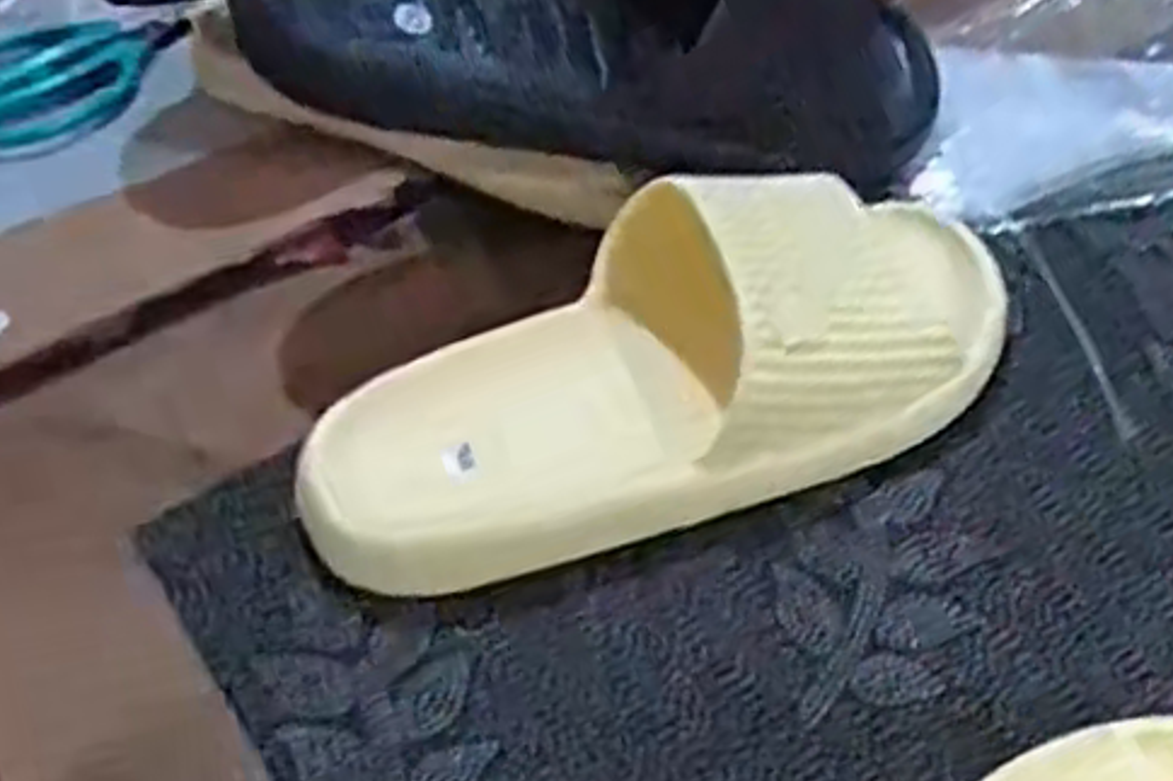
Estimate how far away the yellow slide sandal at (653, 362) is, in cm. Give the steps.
Edge pixels: (294, 493), (999, 263)
Real size: about 24.1 cm
Size in the image = sqrt((999 - 294)^2 + (493 - 263)^2) = 742 px
Focal length: about 1440 px
Depth = focal length * real size / size in the image = 1440 * 24.1 / 742 = 46.8 cm
